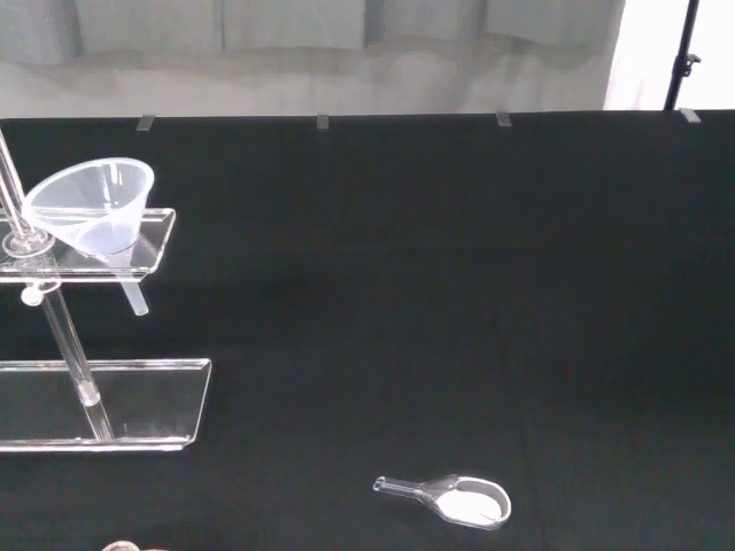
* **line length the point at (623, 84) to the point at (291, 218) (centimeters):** 81.8
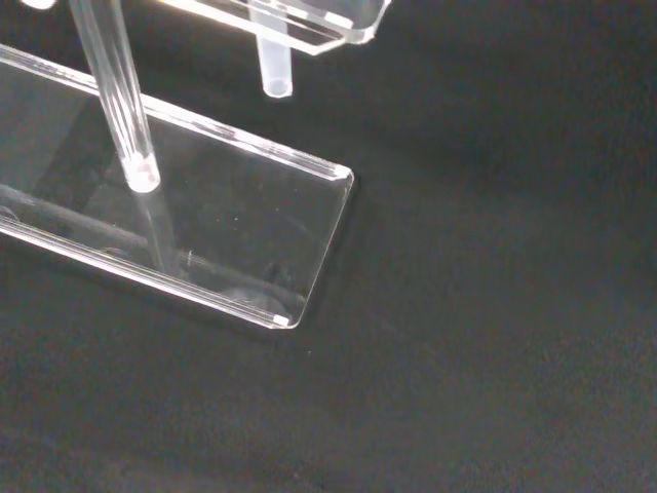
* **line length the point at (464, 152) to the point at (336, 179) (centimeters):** 7.9
